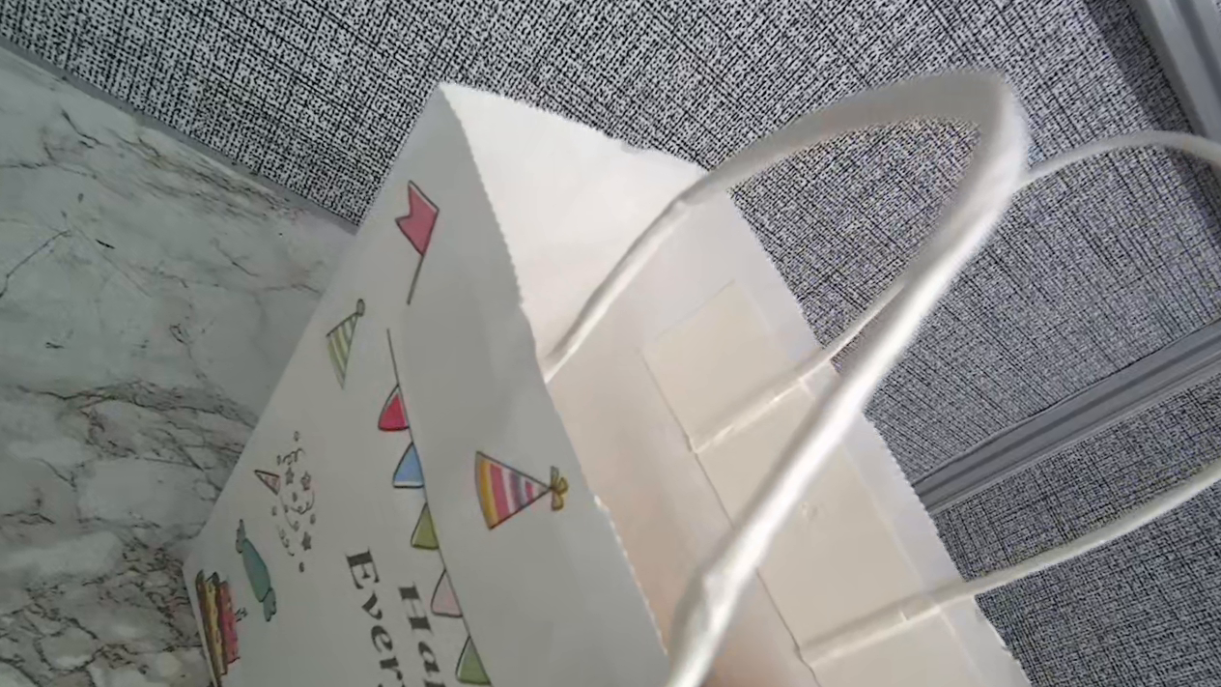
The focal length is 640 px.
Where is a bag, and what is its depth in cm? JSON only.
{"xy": [520, 443], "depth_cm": 12.5}
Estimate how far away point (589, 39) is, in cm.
44.5
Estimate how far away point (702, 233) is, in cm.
21.1
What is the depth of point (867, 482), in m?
0.191
